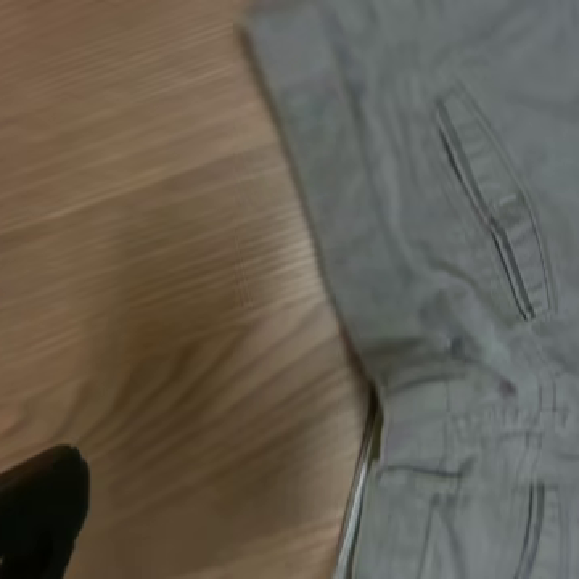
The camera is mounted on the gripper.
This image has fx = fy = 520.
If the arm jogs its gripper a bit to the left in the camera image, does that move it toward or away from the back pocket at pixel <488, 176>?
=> Away from
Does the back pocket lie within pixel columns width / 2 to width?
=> Yes
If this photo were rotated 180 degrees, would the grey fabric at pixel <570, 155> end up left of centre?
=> Yes
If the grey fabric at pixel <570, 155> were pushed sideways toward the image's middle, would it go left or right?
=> Left
